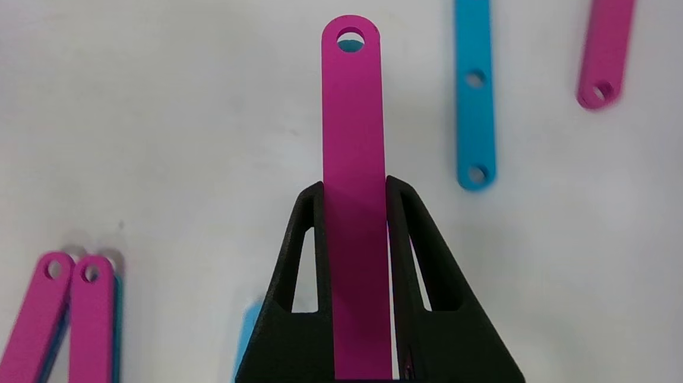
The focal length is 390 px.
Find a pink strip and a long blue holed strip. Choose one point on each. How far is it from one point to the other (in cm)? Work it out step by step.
Pink strip: at (43, 306), depth ~ 18.8 cm
Long blue holed strip: at (476, 141), depth ~ 19.0 cm
Gap across the image ~ 22.8 cm
Depth gap = 19.0 - 18.8 = 0.2 cm
Distance = sqrt(gap across the image**2 + depth gap**2) = sqrt(22.8**2 + 0.2**2) = 22.8 cm
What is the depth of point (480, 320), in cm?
8.2
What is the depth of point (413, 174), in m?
0.198
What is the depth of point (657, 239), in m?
0.184
